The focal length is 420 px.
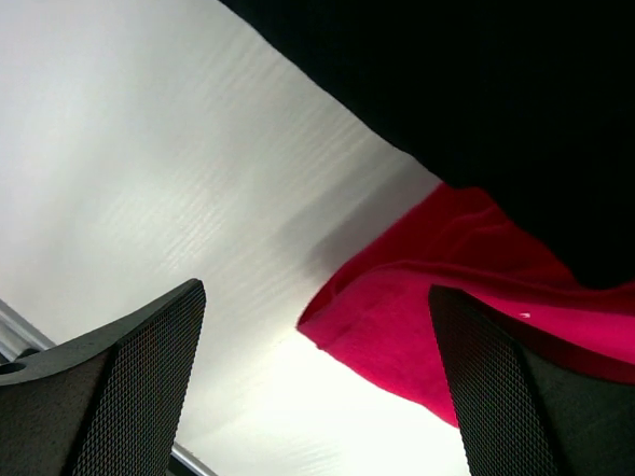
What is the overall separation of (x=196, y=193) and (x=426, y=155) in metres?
0.115

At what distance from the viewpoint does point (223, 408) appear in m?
0.261

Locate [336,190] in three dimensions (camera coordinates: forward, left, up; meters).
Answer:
(0.151, -0.007, 0.017)

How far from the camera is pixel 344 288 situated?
159 mm

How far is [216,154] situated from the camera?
0.161 meters

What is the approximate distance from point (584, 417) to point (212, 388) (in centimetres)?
22.4

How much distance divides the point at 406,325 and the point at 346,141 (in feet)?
0.236

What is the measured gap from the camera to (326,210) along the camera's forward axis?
157mm

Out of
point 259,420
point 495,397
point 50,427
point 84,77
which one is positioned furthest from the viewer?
point 259,420

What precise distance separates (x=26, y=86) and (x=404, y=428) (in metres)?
0.231

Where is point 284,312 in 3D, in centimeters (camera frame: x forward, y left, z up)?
(19.5, 1.5, -3.5)

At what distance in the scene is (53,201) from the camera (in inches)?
8.26

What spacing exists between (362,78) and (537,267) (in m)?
0.084

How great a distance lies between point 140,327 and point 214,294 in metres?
0.105

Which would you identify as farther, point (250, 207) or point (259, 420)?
point (259, 420)

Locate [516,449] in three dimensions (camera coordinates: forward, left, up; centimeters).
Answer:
(8.7, -4.2, -4.5)

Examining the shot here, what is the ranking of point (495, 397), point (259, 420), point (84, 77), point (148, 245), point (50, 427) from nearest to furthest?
point (50, 427) < point (495, 397) < point (84, 77) < point (148, 245) < point (259, 420)

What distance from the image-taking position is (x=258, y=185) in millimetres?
162

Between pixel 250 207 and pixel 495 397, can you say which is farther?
pixel 250 207

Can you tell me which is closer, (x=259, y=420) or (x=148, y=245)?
(x=148, y=245)

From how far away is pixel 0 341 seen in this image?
1.024 ft

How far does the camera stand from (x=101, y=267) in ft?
0.741

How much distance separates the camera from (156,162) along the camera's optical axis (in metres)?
0.173
